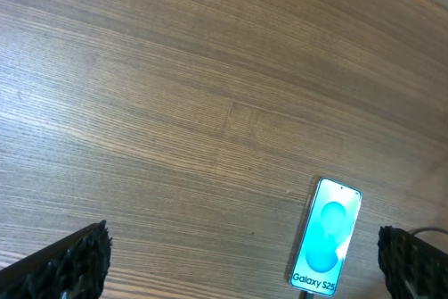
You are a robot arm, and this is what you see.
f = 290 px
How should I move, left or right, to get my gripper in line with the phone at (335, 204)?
right
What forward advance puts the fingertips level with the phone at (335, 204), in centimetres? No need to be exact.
24
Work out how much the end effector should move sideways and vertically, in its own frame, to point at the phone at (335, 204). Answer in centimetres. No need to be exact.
right: 12 and down: 18
